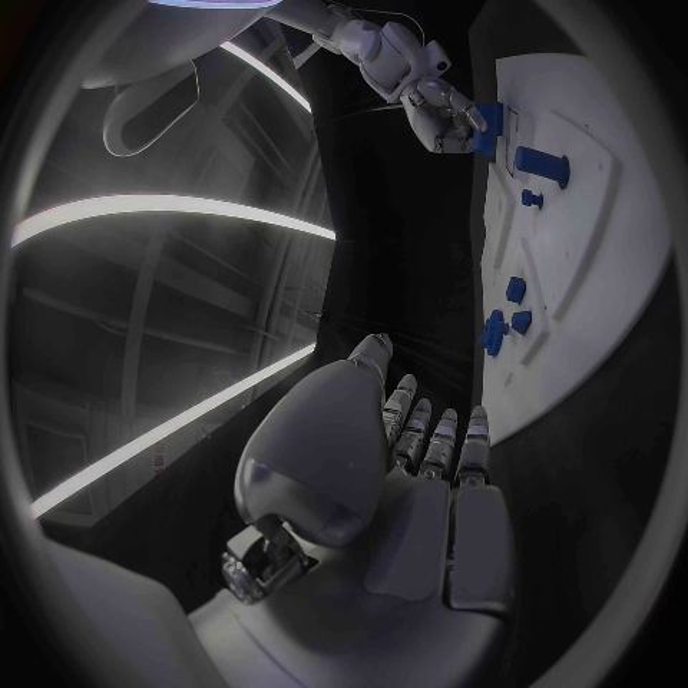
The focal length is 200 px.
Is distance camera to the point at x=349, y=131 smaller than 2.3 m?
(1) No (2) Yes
2
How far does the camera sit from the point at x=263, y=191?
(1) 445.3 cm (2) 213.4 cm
2
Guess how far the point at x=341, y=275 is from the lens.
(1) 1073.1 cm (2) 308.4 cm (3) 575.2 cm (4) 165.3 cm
4
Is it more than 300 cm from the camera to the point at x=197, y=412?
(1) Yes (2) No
2
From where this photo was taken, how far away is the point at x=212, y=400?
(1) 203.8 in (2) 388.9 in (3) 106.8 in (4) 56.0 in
4
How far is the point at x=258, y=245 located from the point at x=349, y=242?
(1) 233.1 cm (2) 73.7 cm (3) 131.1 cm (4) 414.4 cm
3
